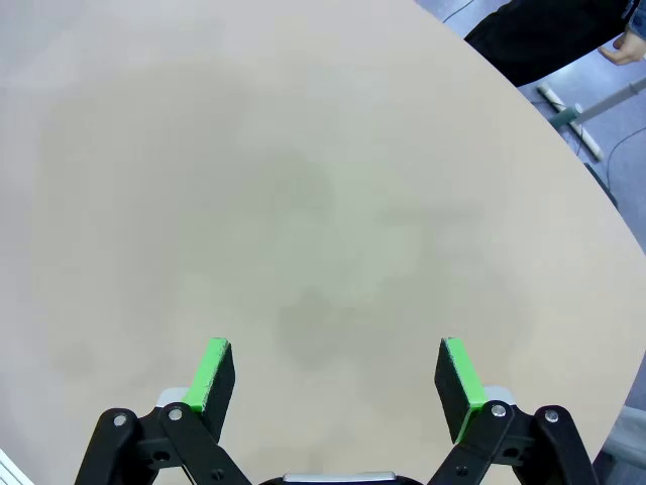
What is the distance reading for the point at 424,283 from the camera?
0.279 metres

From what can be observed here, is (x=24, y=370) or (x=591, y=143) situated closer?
(x=24, y=370)

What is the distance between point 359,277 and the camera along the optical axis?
0.270m

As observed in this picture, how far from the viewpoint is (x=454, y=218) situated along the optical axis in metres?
0.290

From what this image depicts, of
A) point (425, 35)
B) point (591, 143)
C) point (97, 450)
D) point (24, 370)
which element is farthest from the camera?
point (591, 143)

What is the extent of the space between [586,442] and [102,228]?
523 millimetres

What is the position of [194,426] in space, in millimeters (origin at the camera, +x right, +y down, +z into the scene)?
(-36, 48, 88)

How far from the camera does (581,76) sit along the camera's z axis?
1527 mm

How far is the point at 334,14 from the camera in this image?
0.295m

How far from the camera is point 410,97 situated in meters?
0.297

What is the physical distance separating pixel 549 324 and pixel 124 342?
36.6 cm

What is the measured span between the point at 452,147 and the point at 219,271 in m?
0.219

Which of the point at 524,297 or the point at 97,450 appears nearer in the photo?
the point at 97,450

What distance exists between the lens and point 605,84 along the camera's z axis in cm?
157.0

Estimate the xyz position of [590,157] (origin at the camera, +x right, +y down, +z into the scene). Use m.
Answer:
(1.344, -0.472, 1.463)

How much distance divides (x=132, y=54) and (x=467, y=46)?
0.325 m

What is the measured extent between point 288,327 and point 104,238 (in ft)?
0.503

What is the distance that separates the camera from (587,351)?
0.306 meters

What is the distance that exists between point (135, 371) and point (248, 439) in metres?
0.097

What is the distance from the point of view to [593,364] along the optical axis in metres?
0.306

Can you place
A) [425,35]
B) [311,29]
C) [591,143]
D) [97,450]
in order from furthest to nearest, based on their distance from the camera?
[591,143], [425,35], [311,29], [97,450]

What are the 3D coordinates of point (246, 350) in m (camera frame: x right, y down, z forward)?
(-0.056, 0.071, 0.250)

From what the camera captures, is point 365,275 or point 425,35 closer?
point 365,275
